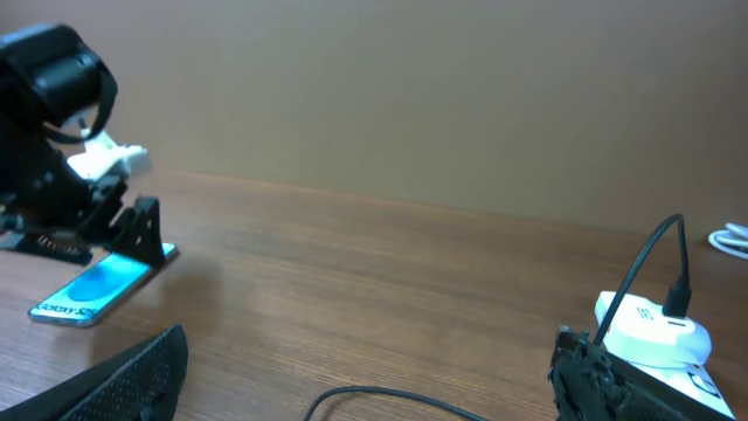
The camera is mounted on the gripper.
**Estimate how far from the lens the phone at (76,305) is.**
0.369 m

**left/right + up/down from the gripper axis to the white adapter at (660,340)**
right: 0.221 m, then down: 0.139 m

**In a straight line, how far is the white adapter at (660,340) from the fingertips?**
0.300 m

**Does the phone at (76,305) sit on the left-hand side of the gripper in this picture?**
yes

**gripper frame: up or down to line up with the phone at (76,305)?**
down

